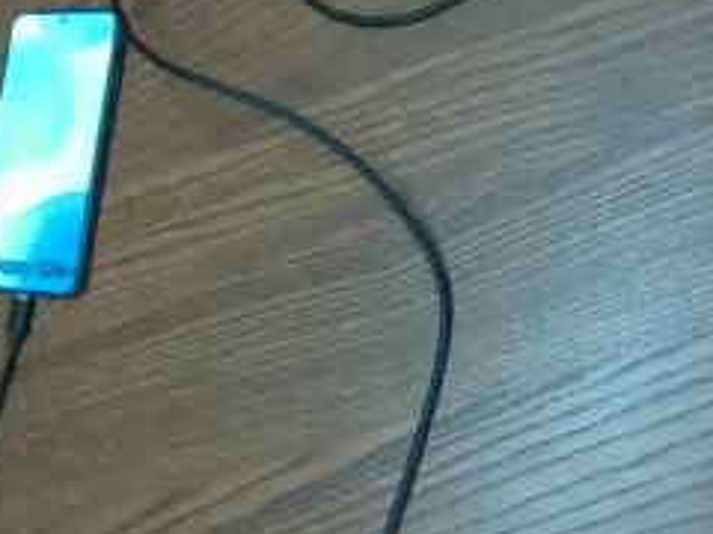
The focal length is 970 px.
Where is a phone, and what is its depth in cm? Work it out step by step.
Location: (66, 43)
Opposite edges: (25, 293), (72, 9)
Apparent size = √((72 - 25)² + (293 - 9)²) = 288 px
Actual size ≈ 15.8 cm
Depth = focal length × actual size / apparent size = 970 × 15.8 / 288 = 53.2 cm
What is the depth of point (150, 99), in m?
0.51
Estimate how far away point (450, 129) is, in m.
0.45
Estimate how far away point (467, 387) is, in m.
0.43
